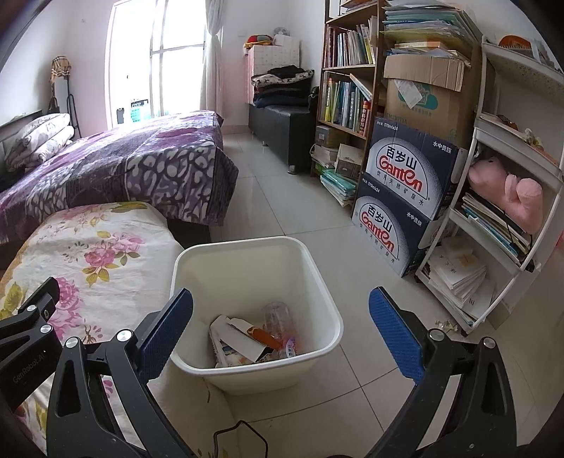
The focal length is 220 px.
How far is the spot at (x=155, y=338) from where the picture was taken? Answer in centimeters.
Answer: 6.7
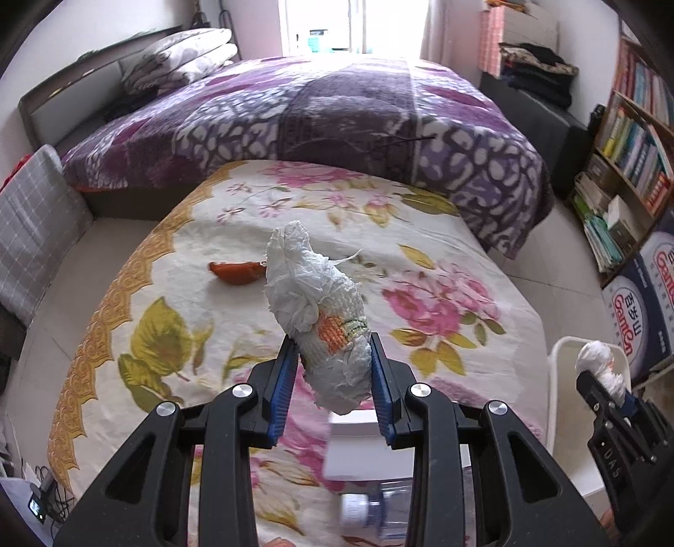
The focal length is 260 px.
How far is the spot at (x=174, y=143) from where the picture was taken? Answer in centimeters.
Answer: 48.0
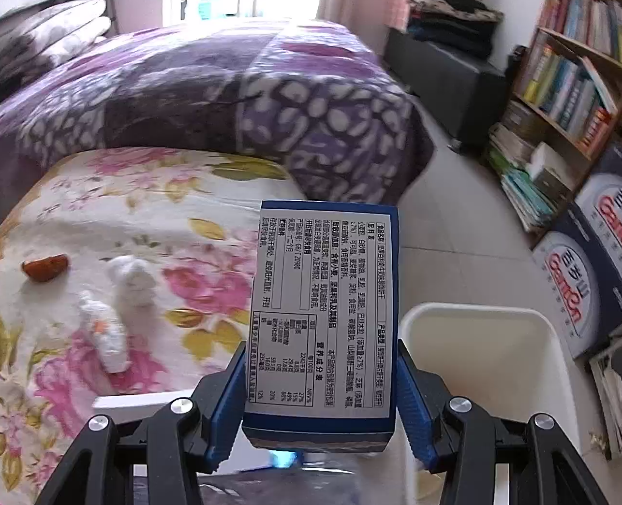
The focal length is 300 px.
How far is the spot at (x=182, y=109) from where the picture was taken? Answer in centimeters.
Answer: 40.9
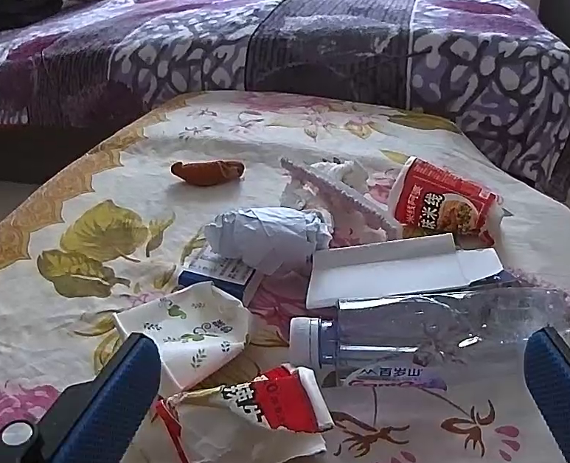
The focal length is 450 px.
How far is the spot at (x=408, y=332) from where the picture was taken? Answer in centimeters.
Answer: 25.5
